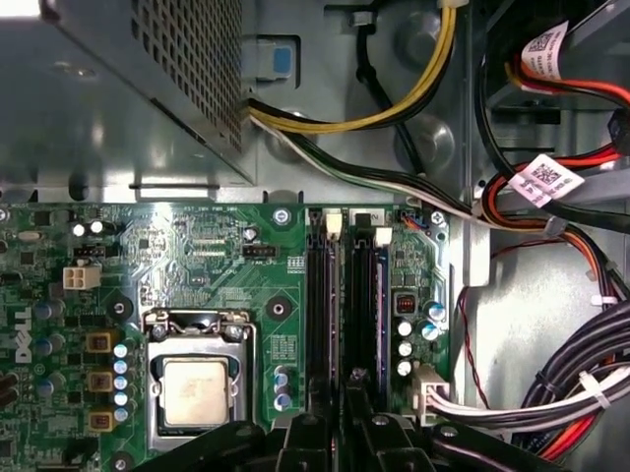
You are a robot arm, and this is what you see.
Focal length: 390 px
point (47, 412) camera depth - 184 millimetres
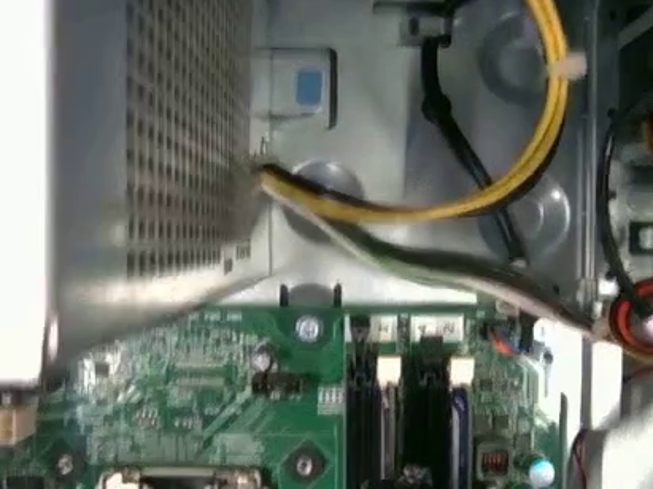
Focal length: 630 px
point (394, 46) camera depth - 207 millimetres
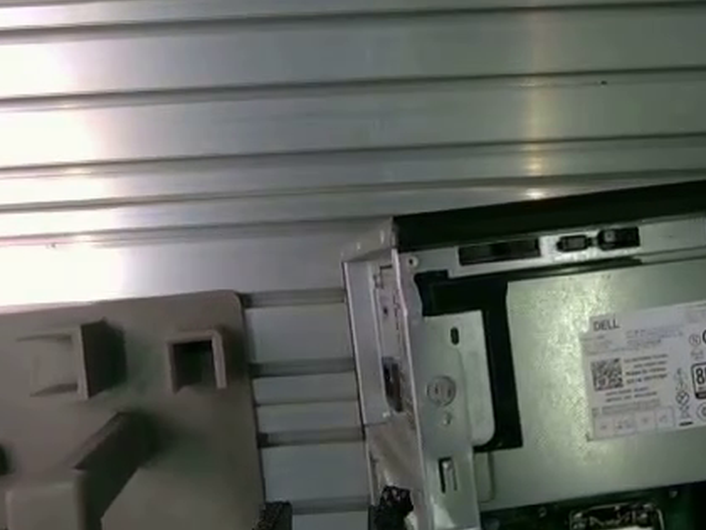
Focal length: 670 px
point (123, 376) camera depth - 359 millimetres
